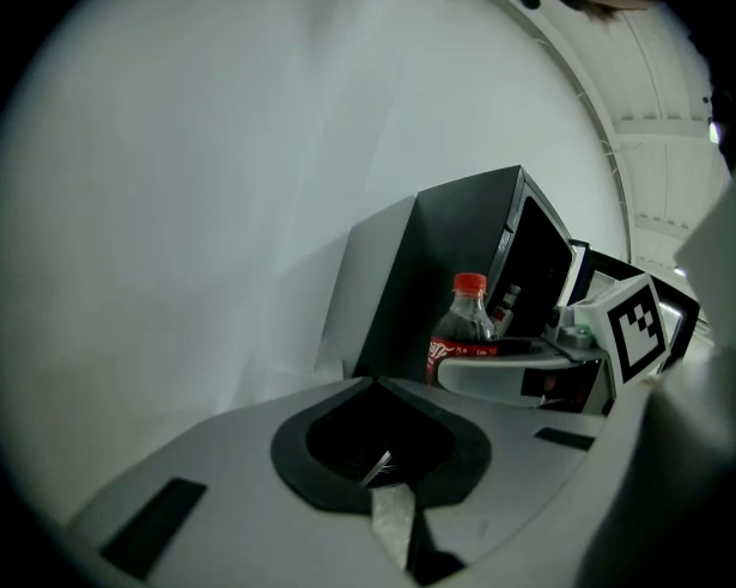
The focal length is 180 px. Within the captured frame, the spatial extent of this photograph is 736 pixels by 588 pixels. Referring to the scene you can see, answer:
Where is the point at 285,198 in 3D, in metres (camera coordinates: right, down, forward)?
(-0.195, -0.223, 0.374)

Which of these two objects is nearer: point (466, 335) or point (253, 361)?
point (466, 335)

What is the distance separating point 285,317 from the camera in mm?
490

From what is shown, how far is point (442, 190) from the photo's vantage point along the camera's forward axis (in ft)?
1.306

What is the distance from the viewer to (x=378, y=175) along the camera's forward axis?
18.73 inches

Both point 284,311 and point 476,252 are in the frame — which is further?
point 284,311

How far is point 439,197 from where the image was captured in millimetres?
404

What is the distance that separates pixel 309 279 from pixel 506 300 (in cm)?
58.3

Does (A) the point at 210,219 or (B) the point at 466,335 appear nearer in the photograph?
(B) the point at 466,335

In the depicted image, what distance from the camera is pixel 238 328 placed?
446mm

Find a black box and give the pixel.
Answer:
[452,274]

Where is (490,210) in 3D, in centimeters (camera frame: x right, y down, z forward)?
(20.8, -14.2, 25.5)

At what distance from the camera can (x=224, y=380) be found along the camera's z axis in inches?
19.21

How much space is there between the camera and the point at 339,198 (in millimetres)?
420

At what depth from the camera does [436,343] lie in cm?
14.4

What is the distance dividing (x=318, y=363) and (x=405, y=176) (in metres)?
0.697

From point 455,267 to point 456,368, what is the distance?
25.0cm

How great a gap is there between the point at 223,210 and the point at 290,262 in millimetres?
211
